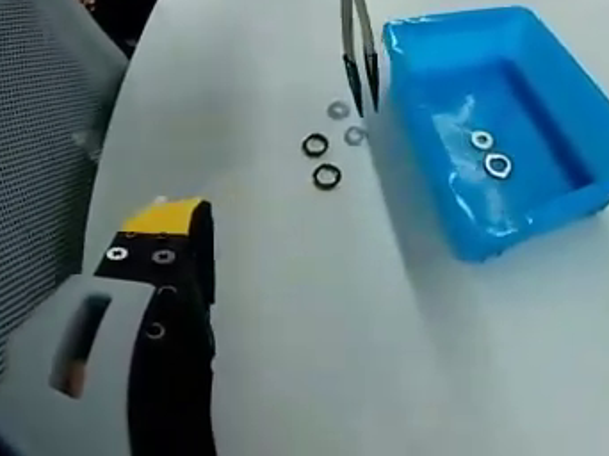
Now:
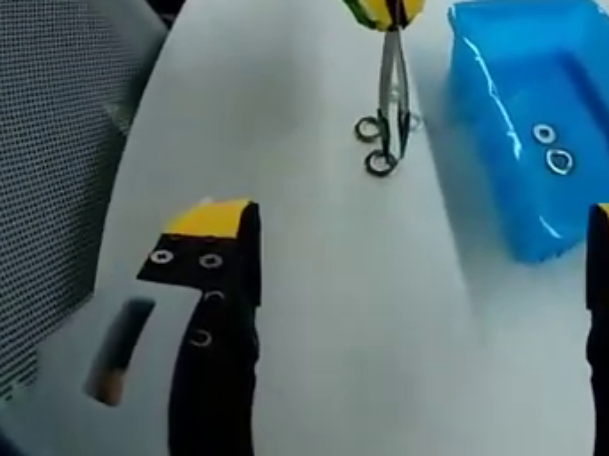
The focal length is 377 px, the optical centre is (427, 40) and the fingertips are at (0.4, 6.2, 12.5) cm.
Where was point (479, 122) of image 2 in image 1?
[419, 132]
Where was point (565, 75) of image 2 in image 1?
[503, 82]
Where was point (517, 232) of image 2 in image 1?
[457, 234]
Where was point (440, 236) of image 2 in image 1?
[385, 240]
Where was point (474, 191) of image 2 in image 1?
[417, 198]
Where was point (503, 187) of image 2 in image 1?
[441, 193]
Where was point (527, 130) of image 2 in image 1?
[465, 138]
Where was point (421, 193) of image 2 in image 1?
[365, 202]
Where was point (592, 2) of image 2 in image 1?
[526, 10]
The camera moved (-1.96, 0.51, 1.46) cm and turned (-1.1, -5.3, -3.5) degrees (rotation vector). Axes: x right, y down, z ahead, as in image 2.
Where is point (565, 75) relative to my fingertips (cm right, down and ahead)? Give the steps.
Same point in image 1: (503, 82)
Lens distortion: too large to triangulate
Depth ≈ 28.1 cm
Right of the camera ≈ 10.8 cm
Down from the camera ≈ 2.7 cm
Offset = (right, down, depth) − fingertips = (10.8, 2.7, 28.1) − (0.4, 6.2, 12.5) = (10.4, -3.5, 15.6) cm
Would closing now pinch that exact spot? no
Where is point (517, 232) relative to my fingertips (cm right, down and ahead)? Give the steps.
Same point in image 1: (457, 234)
Lens distortion: too large to triangulate
Depth ≈ 16.9 cm
Right of the camera ≈ 4.5 cm
Down from the camera ≈ 9.7 cm
Offset = (right, down, depth) − fingertips = (4.5, 9.7, 16.9) − (0.4, 6.2, 12.5) = (4.1, 3.5, 4.4) cm
Would closing now pinch that exact spot? no
